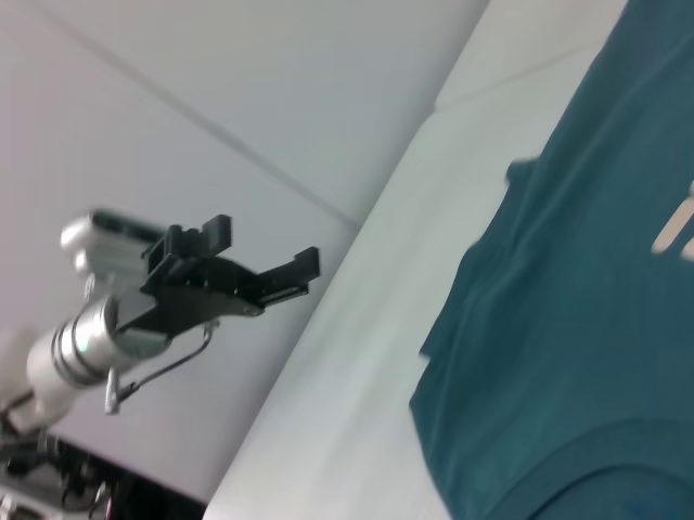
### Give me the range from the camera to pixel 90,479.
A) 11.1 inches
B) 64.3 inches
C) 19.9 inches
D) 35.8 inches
B

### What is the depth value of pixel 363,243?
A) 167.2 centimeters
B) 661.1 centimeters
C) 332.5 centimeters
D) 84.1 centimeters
D

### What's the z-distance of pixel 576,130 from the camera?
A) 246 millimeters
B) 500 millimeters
B

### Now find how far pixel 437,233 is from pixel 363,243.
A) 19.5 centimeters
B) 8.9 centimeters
A

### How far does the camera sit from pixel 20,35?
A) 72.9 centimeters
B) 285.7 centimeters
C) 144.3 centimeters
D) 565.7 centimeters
A

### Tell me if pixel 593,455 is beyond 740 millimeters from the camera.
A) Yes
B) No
B

